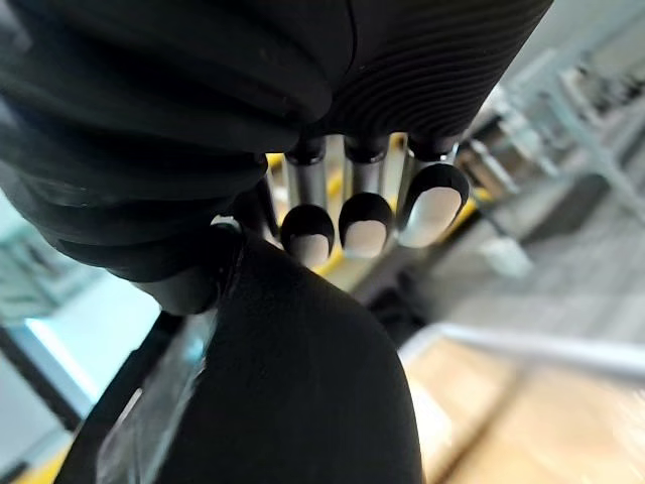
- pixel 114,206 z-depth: 7.3 cm
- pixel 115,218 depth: 7.5 cm
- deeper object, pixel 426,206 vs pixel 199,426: pixel 426,206
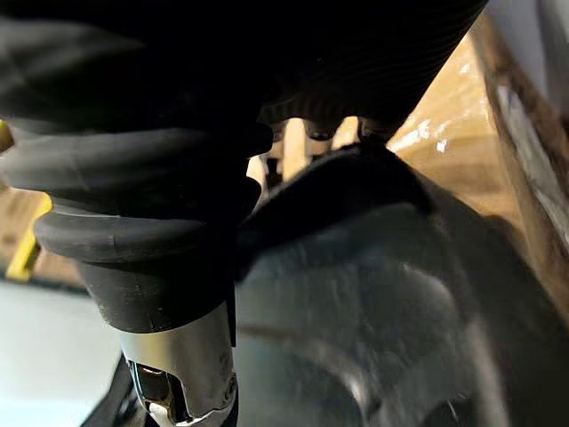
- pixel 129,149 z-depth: 5.0 cm
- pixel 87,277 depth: 6.9 cm
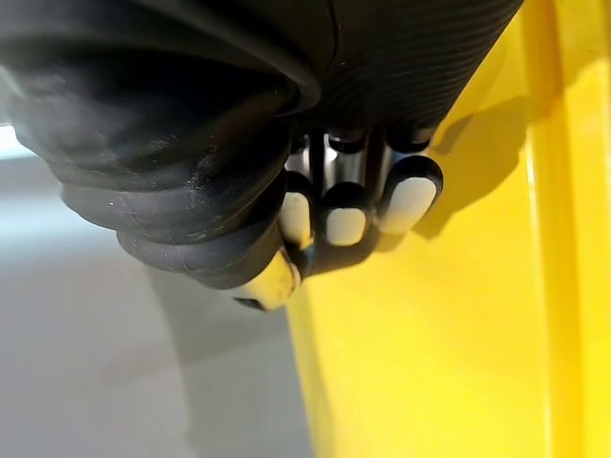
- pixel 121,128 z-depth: 4.2 cm
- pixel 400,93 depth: 7.7 cm
